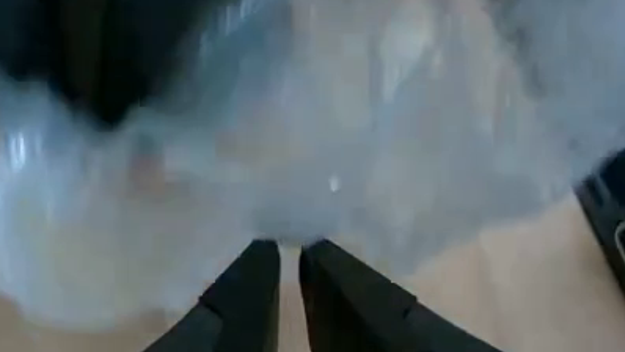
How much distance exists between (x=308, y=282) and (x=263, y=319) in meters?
0.027

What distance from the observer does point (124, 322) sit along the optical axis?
0.169 metres

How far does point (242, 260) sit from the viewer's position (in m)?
0.090

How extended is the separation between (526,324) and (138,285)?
6.26 inches

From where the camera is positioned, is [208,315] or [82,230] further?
[82,230]

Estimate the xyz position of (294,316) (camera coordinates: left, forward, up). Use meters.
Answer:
(0.008, 0.198, -0.054)

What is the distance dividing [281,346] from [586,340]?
0.431 ft

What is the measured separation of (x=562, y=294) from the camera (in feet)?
0.782

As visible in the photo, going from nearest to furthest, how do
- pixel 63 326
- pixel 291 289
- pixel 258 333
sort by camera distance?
pixel 258 333, pixel 63 326, pixel 291 289

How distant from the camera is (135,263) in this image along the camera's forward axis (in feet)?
0.570

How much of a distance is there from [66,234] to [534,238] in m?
0.205

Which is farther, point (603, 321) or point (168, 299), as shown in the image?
point (603, 321)

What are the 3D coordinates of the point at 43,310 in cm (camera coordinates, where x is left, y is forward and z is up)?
(9.2, 16.3, -4.6)

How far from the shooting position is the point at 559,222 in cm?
26.1

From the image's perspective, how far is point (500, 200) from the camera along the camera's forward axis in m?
0.251

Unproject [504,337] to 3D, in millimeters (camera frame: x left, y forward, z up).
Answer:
(-77, 218, -65)

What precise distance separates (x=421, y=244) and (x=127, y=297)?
121 millimetres

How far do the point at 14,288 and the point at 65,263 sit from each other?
19 millimetres

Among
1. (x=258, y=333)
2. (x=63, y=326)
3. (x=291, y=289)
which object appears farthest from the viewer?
(x=291, y=289)

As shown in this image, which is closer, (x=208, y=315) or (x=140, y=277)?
(x=208, y=315)

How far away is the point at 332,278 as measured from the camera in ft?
0.274

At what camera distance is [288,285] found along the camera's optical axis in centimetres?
20.4

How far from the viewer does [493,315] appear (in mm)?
222
